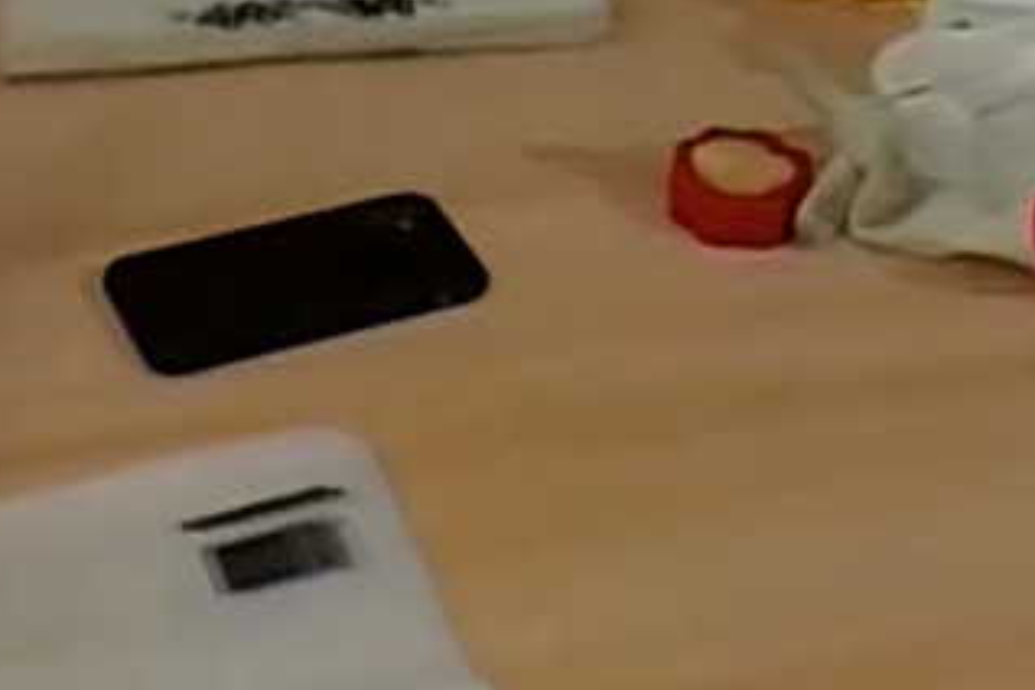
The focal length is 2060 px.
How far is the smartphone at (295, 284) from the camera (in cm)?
87.4
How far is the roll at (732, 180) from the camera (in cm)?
93.1
